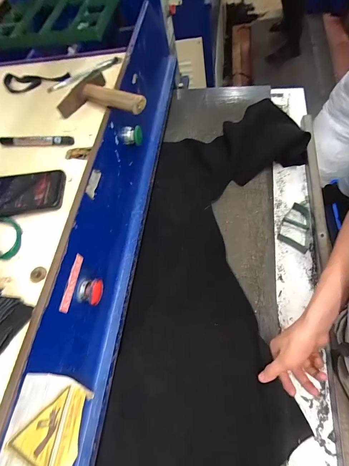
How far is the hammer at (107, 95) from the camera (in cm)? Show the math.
Edge pixels: (57, 106), (146, 102)
Actual span across the line of sight ≈ 15.8 cm
Apparent span = √((146 - 57)² + (106 - 102)²) = 89 px
Focal length ≈ 260 px
Distance from the camera = focal length × actual span / apparent span = 260 × 15.8 / 89 = 46.2 cm
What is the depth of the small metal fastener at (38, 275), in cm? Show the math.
Edge pixels: (30, 274), (46, 274)
Actual span across the line of sight ≈ 2.2 cm
Apparent span = 46 - 30 = 16 px
Distance from the camera = focal length × actual span / apparent span = 260 × 2.2 / 16 = 35.8 cm
